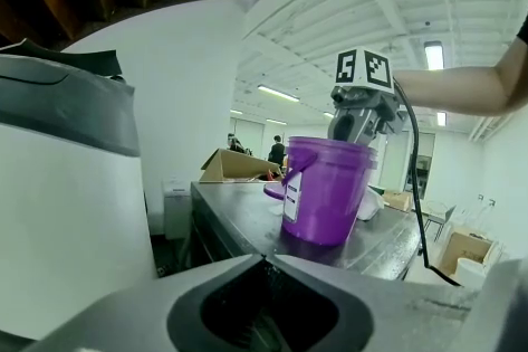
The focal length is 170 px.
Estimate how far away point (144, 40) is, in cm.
89.9
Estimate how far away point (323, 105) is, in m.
4.612
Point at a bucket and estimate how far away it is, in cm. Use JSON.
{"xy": [324, 184], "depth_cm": 23.9}
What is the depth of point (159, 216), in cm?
138.0
